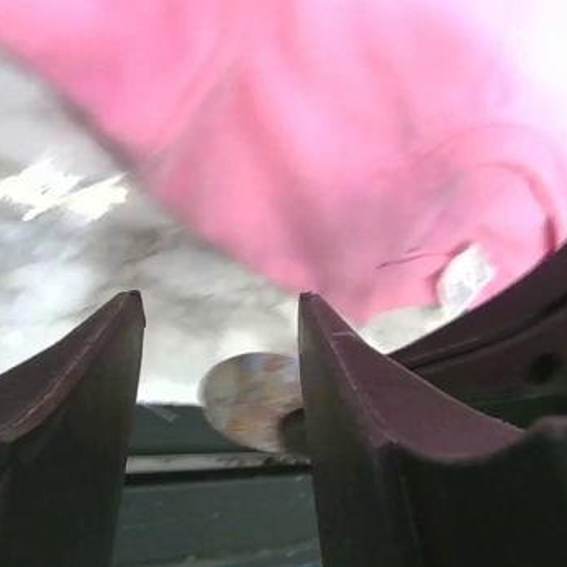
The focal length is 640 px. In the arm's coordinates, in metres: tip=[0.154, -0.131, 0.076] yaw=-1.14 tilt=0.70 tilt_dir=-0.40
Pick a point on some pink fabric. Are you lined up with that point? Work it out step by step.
Pink fabric: at (377, 51)
Going straight down, the gripper lands at: (106, 211)
Error right in the picture ≈ 0.107 m
Error up in the picture ≈ 0.041 m
Picture right, in the arm's axes = (cos(yaw), sin(yaw)) = (cos(-1.14), sin(-1.14)) = (0.418, -0.909)
Picture up, in the arm's axes = (-sin(yaw), cos(yaw)) = (0.909, 0.418)
Move = error right × picture right + error up × picture up = 0.107 × (0.418, -0.909) + 0.041 × (0.909, 0.418) = (0.082, -0.080) m
New position = tip + move = (0.154, -0.131) + (0.082, -0.080) = (0.236, -0.211) m
Distance to move = √(0.082² + (-0.080)²) = 0.115 m
Lined up (within 0.02 m)? 0.115 ≥ 0.02, so no
